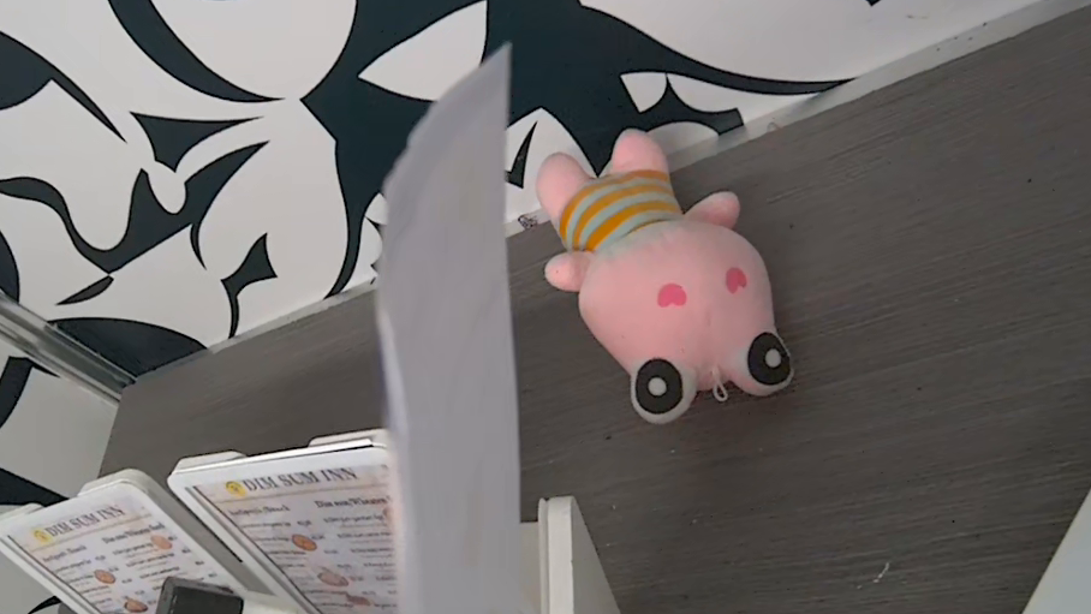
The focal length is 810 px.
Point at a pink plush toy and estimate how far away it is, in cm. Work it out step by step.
Position in the image: (671, 284)
Edges: (579, 302), (749, 245)
Size in pixels = √((749 - 579)² + (302 - 245)²) = 179 px
Physical size ≈ 10.4 cm
Depth = focal length · physical size / size in pixels = 810 · 10.4 / 179 = 47.1 cm
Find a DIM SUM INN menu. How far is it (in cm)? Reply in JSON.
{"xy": [303, 508], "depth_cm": 41.5}
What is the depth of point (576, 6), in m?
0.569
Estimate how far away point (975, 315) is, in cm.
44.1
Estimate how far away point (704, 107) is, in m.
0.617
